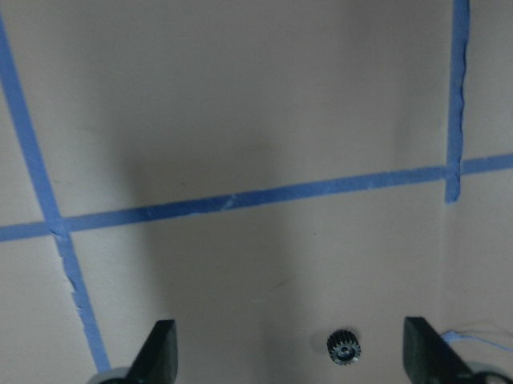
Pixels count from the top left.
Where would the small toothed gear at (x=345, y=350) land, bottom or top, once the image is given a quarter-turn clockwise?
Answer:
bottom
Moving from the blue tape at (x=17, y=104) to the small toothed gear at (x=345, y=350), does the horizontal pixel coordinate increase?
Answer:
yes
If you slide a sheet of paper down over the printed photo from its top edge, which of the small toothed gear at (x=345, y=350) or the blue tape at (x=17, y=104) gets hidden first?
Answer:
the blue tape
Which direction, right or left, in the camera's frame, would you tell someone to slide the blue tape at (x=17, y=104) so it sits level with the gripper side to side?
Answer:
right
